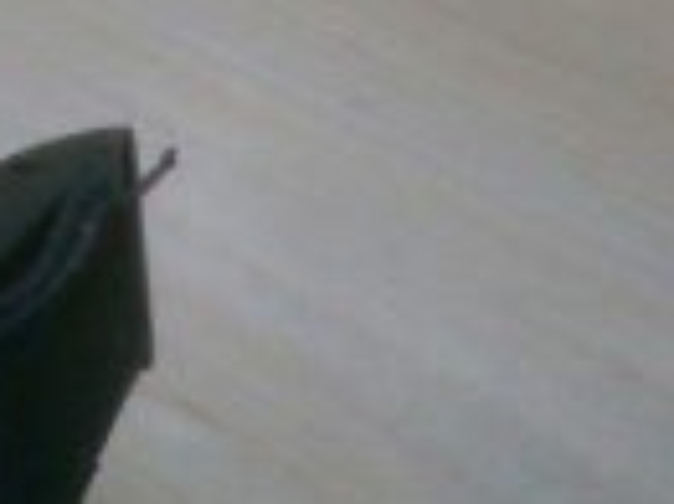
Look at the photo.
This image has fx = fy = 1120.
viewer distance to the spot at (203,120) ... 16 cm
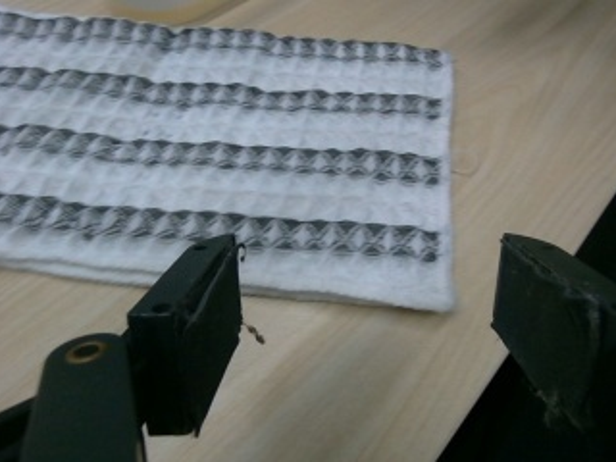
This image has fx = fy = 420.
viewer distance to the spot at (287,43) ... 22 cm
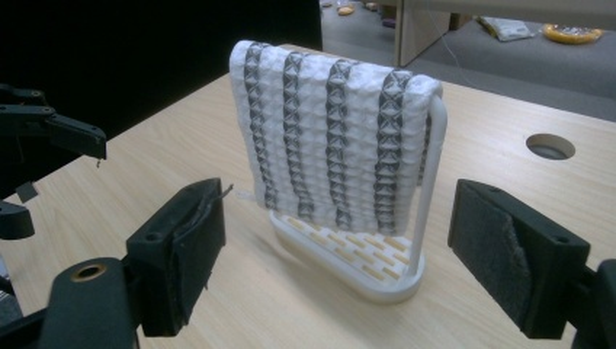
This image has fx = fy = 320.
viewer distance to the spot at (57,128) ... 23 cm
